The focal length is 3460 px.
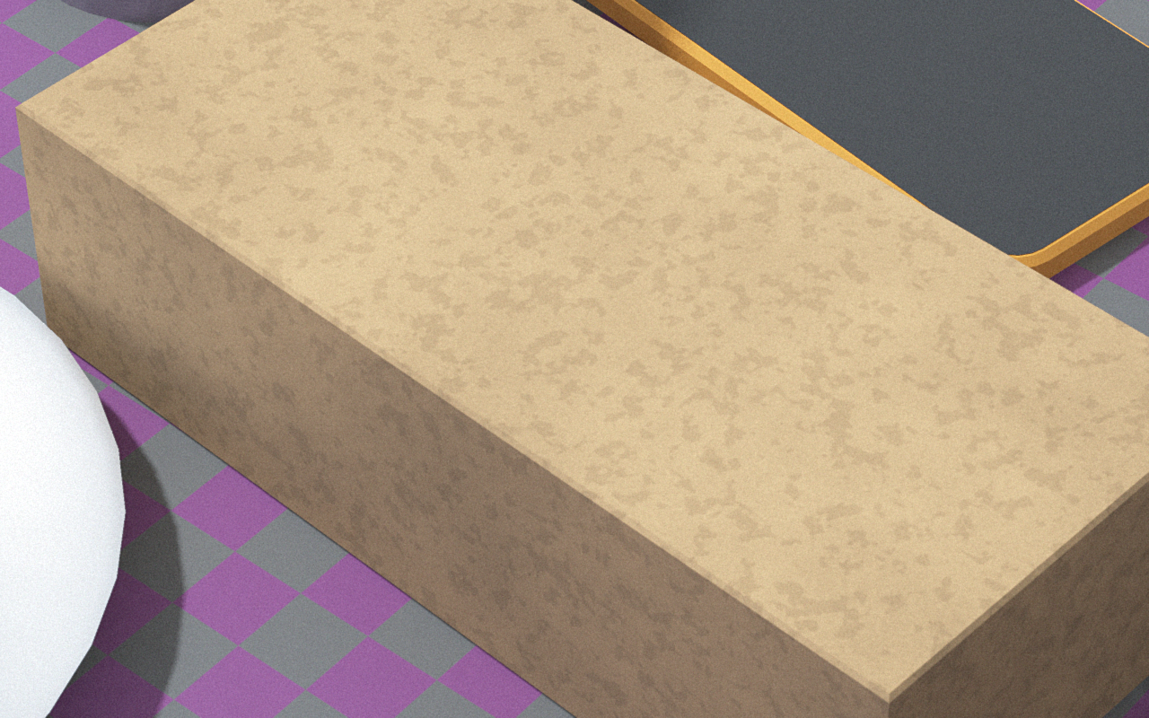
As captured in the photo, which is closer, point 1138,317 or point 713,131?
point 713,131

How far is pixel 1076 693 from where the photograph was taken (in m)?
0.565

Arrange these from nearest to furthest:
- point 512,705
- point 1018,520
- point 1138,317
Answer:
point 1018,520, point 512,705, point 1138,317

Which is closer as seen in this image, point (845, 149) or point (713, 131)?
point (713, 131)

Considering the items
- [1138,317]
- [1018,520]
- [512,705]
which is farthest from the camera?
[1138,317]

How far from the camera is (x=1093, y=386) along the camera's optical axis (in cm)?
55.7

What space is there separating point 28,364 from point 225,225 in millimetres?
59

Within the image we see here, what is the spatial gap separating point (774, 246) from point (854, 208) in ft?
0.056

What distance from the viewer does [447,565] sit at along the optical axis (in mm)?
584

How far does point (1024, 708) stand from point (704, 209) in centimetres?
10.3

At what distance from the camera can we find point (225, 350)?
0.601 meters

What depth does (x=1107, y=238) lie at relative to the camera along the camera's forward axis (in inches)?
26.15

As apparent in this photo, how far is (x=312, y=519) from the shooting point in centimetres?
61.0

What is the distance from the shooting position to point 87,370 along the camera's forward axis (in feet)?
2.106

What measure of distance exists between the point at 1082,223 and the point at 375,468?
0.513 feet

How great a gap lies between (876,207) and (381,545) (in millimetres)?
103

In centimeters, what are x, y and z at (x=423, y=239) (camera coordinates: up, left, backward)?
(2.0, 2.6, -58.4)

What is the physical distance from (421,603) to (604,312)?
0.065m

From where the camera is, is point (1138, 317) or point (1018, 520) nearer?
point (1018, 520)

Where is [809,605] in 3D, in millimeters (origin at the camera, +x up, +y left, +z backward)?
(-37, -36, -523)

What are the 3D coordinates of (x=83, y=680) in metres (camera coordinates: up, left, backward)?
(-0.055, 0.083, -0.587)

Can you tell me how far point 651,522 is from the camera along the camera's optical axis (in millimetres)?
535

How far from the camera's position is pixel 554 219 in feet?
1.926
